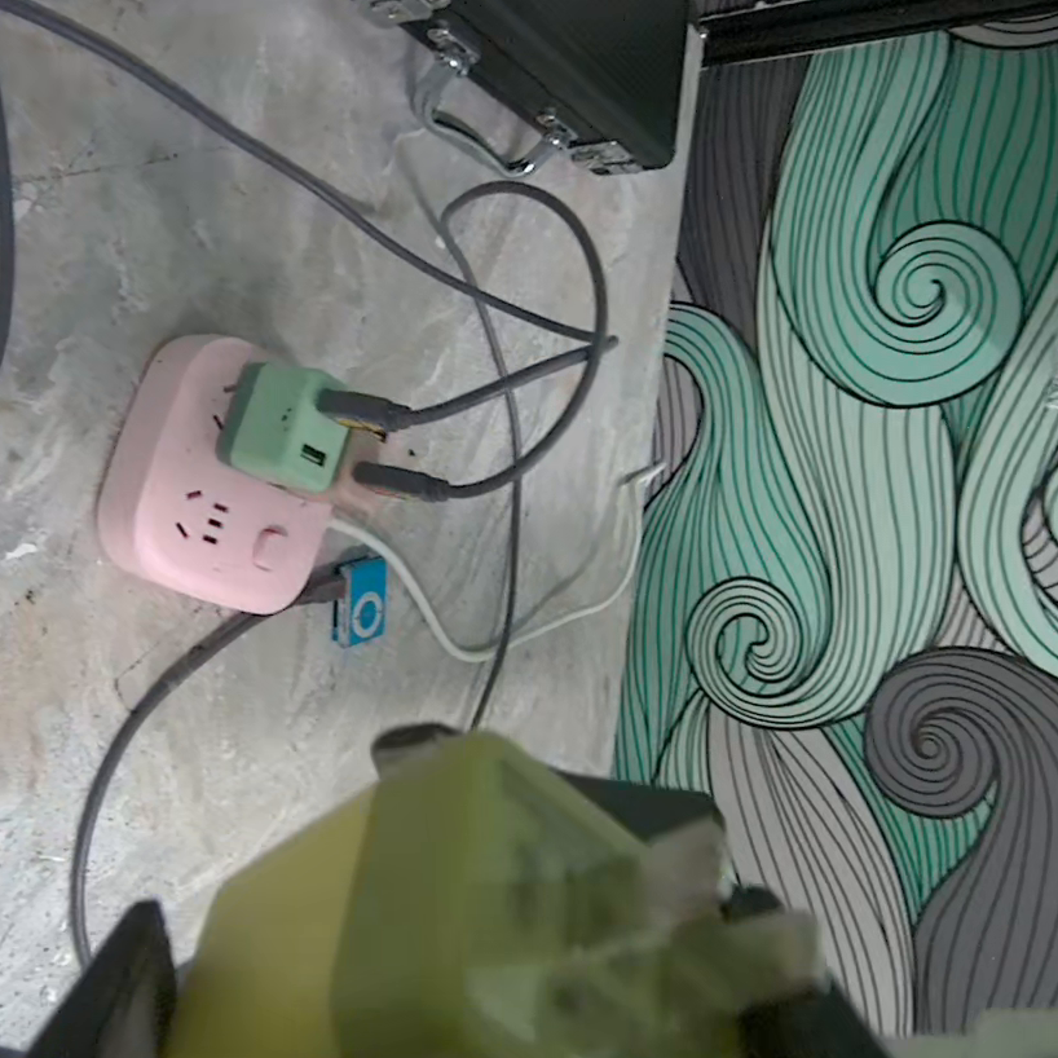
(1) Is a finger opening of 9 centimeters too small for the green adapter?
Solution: no
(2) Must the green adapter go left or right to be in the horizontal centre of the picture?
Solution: right
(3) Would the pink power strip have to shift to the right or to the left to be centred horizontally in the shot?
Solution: right
